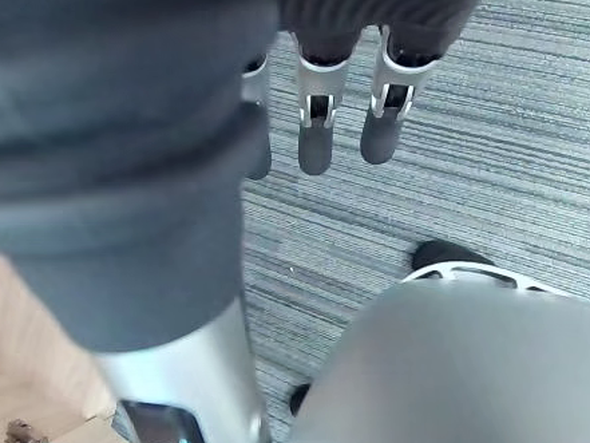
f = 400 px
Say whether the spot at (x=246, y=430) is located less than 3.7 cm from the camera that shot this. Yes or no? no
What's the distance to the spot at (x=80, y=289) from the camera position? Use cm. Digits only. 4.2
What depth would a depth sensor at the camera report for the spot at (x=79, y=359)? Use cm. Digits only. 64.2
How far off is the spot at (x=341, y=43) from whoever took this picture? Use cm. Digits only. 12.8
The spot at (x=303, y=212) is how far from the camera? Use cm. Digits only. 62.4
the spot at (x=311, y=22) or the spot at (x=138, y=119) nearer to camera spot at (x=138, y=119)
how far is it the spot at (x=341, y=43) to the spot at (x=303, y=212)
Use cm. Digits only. 49.7
